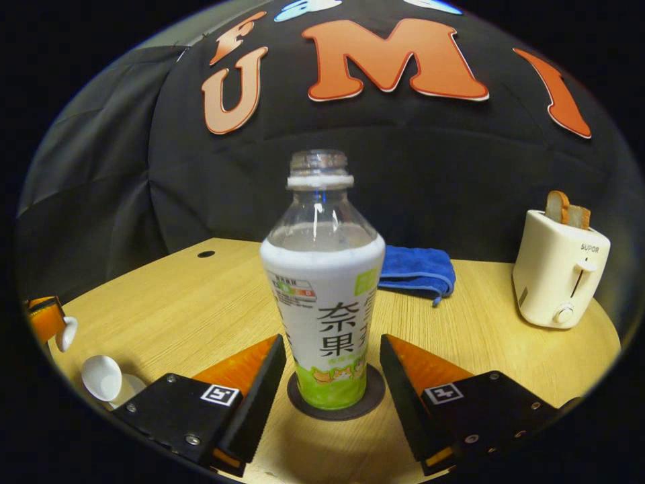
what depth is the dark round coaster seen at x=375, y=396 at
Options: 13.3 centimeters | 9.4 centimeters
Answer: 13.3 centimeters
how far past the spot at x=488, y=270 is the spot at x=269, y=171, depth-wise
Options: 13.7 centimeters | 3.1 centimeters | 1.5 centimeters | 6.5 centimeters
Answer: 13.7 centimeters
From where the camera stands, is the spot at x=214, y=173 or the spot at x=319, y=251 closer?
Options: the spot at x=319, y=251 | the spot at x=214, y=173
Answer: the spot at x=319, y=251
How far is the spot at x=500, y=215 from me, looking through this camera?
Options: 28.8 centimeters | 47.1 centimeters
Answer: 28.8 centimeters
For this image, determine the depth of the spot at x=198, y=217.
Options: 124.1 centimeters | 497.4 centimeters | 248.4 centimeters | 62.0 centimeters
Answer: 62.0 centimeters
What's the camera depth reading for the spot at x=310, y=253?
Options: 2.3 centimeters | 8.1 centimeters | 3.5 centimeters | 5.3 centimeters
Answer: 8.1 centimeters
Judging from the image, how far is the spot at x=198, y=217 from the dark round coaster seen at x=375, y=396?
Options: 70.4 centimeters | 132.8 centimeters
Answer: 70.4 centimeters
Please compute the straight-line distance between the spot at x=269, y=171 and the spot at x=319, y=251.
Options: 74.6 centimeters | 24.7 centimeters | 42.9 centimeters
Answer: 42.9 centimeters
